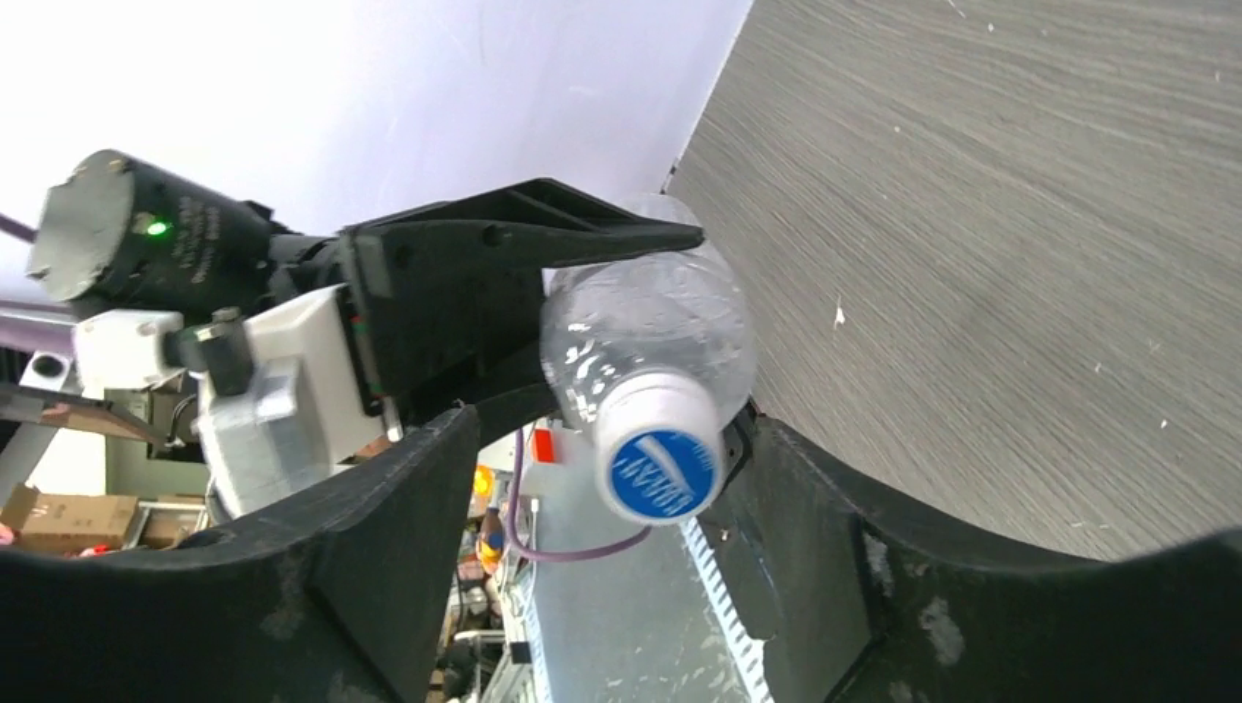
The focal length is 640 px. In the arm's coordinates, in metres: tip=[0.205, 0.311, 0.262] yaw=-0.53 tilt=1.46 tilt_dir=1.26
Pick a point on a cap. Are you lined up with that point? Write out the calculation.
Cap: at (658, 423)
Spot straight below the gripper: (611, 425)
Error right in the image ≈ 0.012 m
Error up in the image ≈ -0.002 m
Image right, in the arm's axes = (cos(yaw), sin(yaw)) = (cos(-0.53), sin(-0.53)) = (0.863, -0.506)
Image up, in the arm's axes = (-sin(yaw), cos(yaw)) = (0.506, 0.863)
Move = error right × image right + error up × image up = 0.012 × (0.863, -0.506) + (-0.002) × (0.506, 0.863) = (0.009, -0.008) m
New position = tip + move = (0.205, 0.311) + (0.009, -0.008) = (0.214, 0.303) m
Distance to move = √(0.009² + (-0.008)²) = 0.012 m
Lined up (within 0.02 m)? 0.012 < 0.02, so yes
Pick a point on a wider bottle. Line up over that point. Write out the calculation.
Wider bottle: at (649, 336)
Spot straight below the gripper: (611, 425)
Error right in the image ≈ -0.014 m (measured in the arm's xy plane; from this camera angle, the point appears right of the landing spot)
Error up in the image ≈ 0.034 m
Image right, in the arm's axes = (cos(yaw), sin(yaw)) = (cos(-0.53), sin(-0.53)) = (0.863, -0.506)
Image up, in the arm's axes = (-sin(yaw), cos(yaw)) = (0.506, 0.863)
Move = error right × image right + error up × image up = -0.014 × (0.863, -0.506) + 0.034 × (0.506, 0.863) = (0.005, 0.036) m
New position = tip + move = (0.205, 0.311) + (0.005, 0.036) = (0.210, 0.347) m
Distance to move = √(0.005² + 0.036²) = 0.036 m
Lined up to begin with (within 0.02 m)? 0.036 ≥ 0.02, so no
